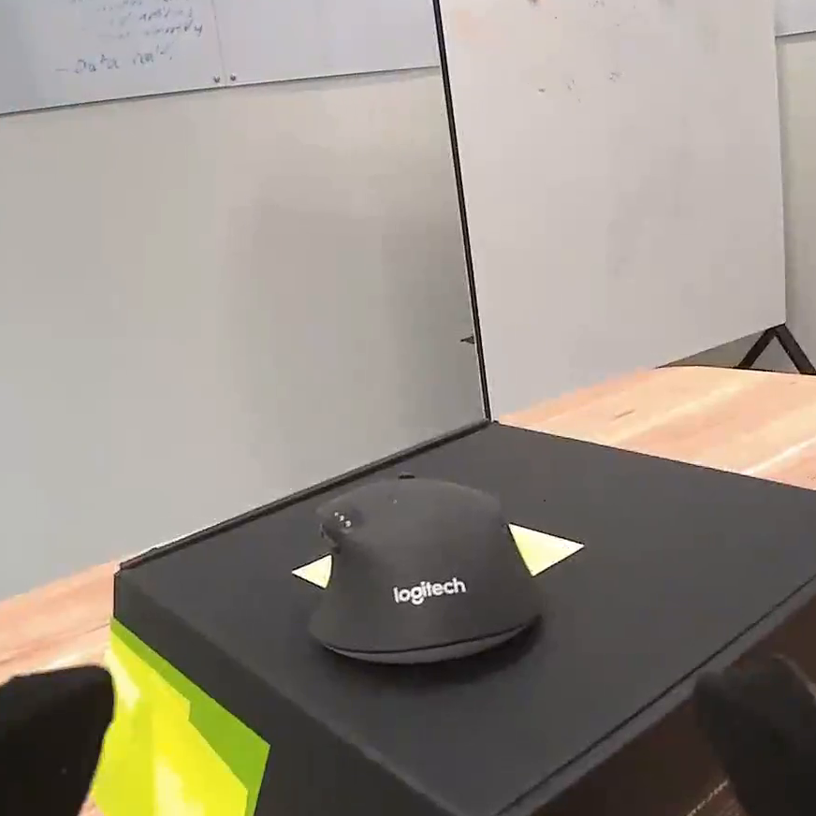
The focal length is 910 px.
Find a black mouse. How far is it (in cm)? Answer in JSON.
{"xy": [431, 577], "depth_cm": 25.7}
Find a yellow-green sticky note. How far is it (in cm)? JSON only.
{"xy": [182, 765], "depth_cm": 30.8}
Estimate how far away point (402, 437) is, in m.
2.417
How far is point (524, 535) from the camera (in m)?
0.339
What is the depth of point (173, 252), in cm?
201.0
